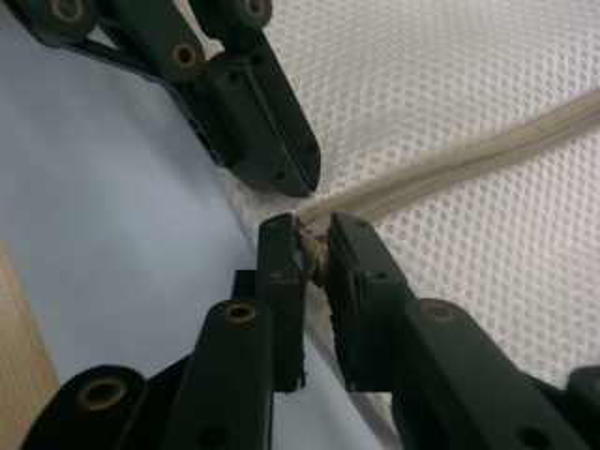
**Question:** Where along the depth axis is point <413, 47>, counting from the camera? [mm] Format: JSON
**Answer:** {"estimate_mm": 143}

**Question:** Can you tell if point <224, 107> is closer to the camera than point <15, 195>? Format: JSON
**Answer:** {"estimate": true}

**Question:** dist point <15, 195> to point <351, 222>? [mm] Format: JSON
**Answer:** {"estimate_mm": 101}

